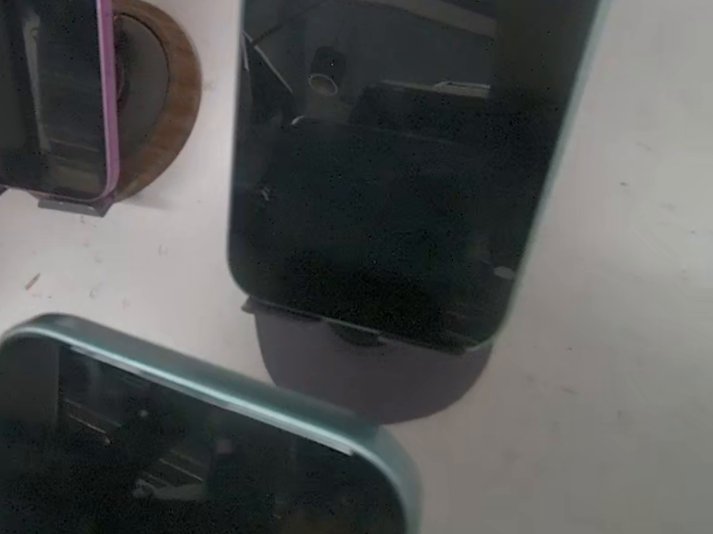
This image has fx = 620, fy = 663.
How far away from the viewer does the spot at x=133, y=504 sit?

The camera is separated from the spot at x=133, y=504 by 90 mm.

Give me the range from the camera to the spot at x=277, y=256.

The spot at x=277, y=256 is at a depth of 160 mm.

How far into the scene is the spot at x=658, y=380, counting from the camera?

The depth of the spot at x=658, y=380 is 226 mm.

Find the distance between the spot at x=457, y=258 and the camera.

The spot at x=457, y=258 appears at a camera distance of 152 mm.

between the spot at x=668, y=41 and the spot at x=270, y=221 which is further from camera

Of the spot at x=668, y=41 and the spot at x=270, y=221, the camera is farther from the spot at x=668, y=41.

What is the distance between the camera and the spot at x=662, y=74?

Seen from the camera, the spot at x=662, y=74 lies at a depth of 263 mm.

